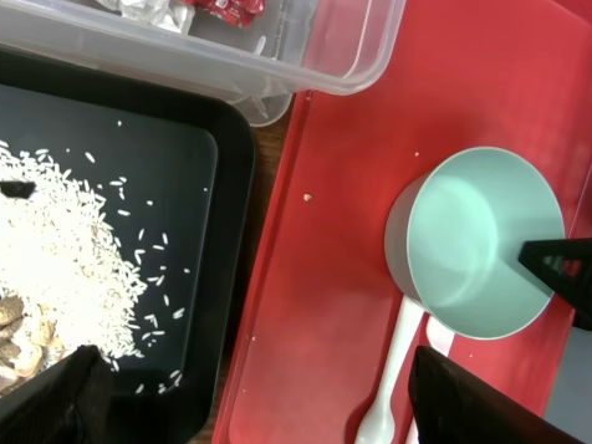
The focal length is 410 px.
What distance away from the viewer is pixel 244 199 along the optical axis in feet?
0.678

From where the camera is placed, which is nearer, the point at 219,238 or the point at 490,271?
the point at 219,238

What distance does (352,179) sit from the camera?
0.897 ft

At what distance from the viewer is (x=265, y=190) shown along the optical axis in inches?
9.86

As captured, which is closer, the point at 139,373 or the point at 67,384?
the point at 67,384

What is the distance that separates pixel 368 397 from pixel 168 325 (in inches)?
6.46

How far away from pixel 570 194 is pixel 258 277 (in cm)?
28.7

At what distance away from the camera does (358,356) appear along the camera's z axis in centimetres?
29.7

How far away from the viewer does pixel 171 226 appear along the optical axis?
0.749ft

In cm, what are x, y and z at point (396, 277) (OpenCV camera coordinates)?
(6.9, 3.9, 29.0)

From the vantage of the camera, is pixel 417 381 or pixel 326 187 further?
pixel 326 187

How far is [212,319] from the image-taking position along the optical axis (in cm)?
22.5

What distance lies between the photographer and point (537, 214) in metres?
0.293

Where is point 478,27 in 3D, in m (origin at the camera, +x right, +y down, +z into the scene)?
(0.129, -0.138, 0.298)

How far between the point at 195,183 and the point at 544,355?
0.342 m

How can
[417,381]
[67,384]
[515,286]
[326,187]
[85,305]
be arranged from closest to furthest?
[67,384] < [417,381] < [85,305] < [326,187] < [515,286]

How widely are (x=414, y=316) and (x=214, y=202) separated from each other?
0.174 m

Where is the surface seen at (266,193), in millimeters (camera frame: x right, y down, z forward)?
(-19, -18, 251)

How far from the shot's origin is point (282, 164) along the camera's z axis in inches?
9.76

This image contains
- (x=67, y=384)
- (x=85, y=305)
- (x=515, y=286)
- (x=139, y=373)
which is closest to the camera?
(x=67, y=384)

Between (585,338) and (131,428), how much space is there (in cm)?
38.7

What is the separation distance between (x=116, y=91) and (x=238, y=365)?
176mm

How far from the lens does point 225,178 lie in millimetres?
229
